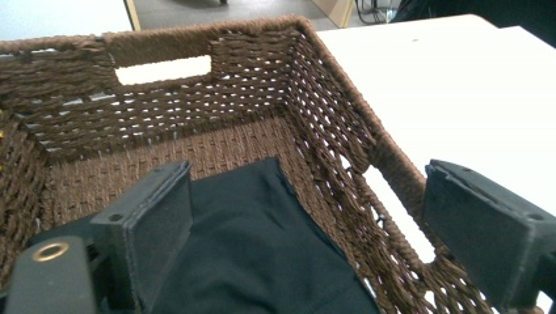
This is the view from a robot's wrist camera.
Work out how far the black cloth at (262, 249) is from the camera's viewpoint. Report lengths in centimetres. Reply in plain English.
The camera is separated from the black cloth at (262, 249) by 24.0 centimetres.
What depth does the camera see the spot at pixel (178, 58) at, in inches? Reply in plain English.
The distance from the camera to the spot at pixel (178, 58) is 9.7 inches.
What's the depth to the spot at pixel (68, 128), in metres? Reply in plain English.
The spot at pixel (68, 128) lies at roughly 0.255 metres from the camera.
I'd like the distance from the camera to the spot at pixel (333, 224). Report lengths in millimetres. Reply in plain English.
The spot at pixel (333, 224) has a depth from the camera of 268 millimetres.
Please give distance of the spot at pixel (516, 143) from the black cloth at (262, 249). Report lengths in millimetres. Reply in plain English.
The 3D distance between the spot at pixel (516, 143) and the black cloth at (262, 249) comes to 376 millimetres.
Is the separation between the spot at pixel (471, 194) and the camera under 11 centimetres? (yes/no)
yes
